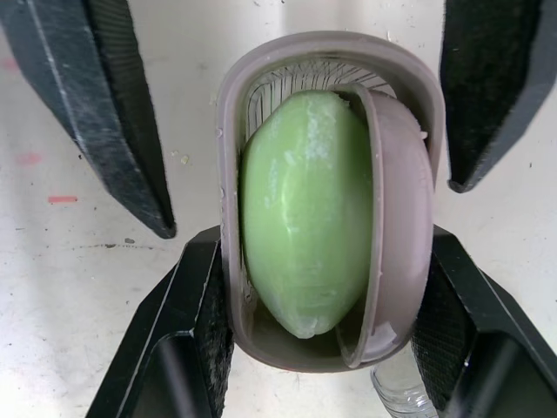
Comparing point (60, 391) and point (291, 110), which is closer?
point (291, 110)

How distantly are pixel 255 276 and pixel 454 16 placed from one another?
0.065 metres

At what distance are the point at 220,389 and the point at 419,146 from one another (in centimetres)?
6.2

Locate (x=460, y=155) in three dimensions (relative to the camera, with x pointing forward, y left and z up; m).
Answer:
(0.067, -0.036, 0.011)

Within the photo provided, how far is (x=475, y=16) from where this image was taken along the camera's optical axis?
6.5 centimetres

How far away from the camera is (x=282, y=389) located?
173 millimetres

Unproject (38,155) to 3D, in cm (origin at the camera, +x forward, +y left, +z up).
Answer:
(14.1, 10.0, 2.3)

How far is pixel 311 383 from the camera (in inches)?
6.86

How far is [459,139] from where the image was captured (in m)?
0.068

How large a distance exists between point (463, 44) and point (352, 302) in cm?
5.5

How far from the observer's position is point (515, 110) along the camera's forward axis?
63mm

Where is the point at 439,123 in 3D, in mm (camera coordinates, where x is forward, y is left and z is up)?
(70, -33, 18)

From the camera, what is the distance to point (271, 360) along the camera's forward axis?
0.072 meters

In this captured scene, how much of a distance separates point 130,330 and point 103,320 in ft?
0.377

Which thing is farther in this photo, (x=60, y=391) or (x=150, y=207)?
(x=60, y=391)

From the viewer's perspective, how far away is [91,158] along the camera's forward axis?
0.208 ft

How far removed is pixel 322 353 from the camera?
0.073m

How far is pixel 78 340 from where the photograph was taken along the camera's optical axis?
159 millimetres

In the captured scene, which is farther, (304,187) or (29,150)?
(29,150)

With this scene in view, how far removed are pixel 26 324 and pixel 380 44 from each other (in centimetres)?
18.3
